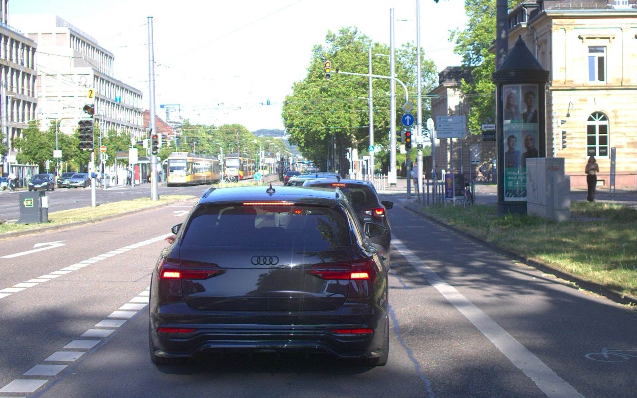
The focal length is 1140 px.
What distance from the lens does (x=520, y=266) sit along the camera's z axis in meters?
19.5

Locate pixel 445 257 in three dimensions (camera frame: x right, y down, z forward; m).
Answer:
(2.41, 1.17, 21.31)

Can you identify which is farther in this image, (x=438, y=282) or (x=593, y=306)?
(x=438, y=282)

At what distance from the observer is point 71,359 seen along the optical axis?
9499 mm

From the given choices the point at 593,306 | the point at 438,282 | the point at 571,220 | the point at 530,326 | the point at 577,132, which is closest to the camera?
the point at 530,326

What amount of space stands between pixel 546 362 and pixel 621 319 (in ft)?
10.5

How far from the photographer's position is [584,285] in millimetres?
15913

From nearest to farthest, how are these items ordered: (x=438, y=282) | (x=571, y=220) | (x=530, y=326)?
(x=530, y=326) < (x=438, y=282) < (x=571, y=220)

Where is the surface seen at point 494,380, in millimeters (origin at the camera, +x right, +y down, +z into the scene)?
(1363, 1412, 8702)

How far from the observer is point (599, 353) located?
32.4ft

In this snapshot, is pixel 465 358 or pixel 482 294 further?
pixel 482 294

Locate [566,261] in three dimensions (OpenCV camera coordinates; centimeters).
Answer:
(400, 106, 1816)

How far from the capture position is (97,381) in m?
8.55

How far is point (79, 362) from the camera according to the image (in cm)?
941

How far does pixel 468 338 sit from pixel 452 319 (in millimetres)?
1295

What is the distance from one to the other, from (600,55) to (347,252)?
61.7 m

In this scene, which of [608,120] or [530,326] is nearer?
[530,326]

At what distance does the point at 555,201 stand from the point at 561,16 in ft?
131

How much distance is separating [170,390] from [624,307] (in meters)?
7.10

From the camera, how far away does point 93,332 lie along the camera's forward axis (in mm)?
11183

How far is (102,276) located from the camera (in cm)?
1661

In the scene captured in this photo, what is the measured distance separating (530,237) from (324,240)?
16314 millimetres

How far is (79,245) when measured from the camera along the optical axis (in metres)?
23.3
